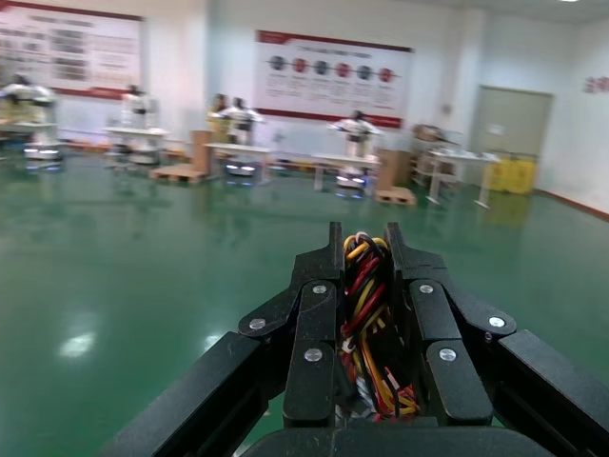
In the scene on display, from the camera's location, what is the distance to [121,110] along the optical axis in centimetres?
912.1

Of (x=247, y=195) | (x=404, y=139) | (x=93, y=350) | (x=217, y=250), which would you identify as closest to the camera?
(x=93, y=350)

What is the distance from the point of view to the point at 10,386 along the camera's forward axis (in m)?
2.076

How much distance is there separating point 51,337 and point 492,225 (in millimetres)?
6175

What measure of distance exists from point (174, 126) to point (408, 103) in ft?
16.904

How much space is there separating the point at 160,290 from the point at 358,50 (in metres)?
7.490

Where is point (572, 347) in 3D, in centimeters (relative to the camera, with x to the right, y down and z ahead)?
(199.4, 89.0, 291.0)

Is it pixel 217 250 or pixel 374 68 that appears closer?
pixel 217 250

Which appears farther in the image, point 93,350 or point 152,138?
point 152,138

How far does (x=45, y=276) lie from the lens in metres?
3.281

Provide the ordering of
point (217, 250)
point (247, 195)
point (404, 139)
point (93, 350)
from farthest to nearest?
point (404, 139)
point (247, 195)
point (217, 250)
point (93, 350)

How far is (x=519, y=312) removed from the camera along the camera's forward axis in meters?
3.436

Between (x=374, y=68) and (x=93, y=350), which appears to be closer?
(x=93, y=350)

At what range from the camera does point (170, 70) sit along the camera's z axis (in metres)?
8.943

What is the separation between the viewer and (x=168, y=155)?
9.383m

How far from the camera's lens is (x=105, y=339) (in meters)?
2.537

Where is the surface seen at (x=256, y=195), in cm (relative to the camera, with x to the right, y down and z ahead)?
(-77.3, -53.9, 693.1)

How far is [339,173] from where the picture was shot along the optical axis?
868.1 cm

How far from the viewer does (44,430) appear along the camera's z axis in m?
1.823

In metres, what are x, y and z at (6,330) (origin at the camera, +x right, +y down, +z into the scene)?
(-1.732, 0.598, 2.539)

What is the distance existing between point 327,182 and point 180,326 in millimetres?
6549

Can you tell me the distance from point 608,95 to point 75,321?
9258 mm

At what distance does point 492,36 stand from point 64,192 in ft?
27.980
